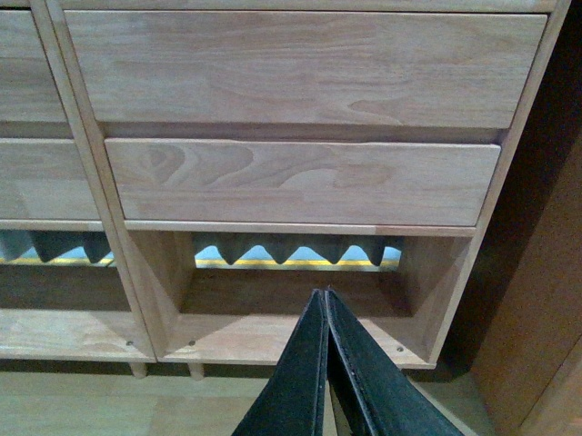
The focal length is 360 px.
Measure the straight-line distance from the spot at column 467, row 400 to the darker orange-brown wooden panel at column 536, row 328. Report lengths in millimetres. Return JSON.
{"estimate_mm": 280}
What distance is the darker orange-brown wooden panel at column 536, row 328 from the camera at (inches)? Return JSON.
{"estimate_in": 23.6}
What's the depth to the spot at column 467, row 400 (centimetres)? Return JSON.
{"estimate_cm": 78.3}
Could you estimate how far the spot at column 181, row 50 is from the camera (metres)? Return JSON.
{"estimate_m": 0.424}
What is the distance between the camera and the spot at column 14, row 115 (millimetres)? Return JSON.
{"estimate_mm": 478}
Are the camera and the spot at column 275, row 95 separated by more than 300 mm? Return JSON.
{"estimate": true}
